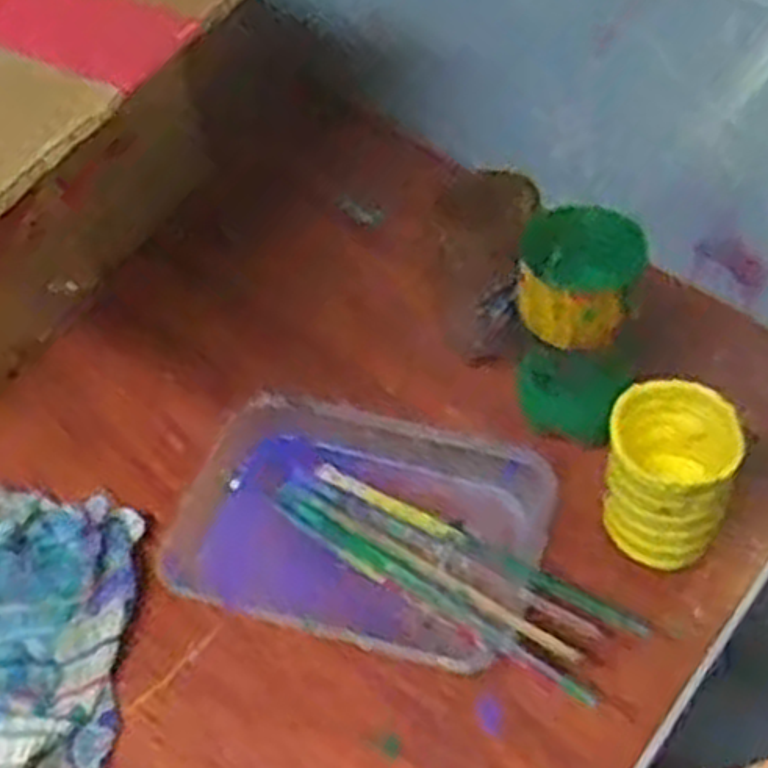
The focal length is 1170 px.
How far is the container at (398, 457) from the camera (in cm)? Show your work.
Opposite edges: (197, 473), (539, 559)
Actual size ~ 16.5 cm
Apparent size = sqrt((539 - 197)**2 + (559 - 473)**2) = 353 px
Distance from the camera = focal length * actual size / apparent size = 1170 * 16.5 / 353 = 54.7 cm
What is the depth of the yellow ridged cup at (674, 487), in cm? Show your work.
Opposite edges: (674, 379), (674, 572)
Actual size ~ 8.9 cm
Apparent size = 572 - 379 = 193 px
Distance from the camera = focal length * actual size / apparent size = 1170 * 8.9 / 193 = 54.0 cm
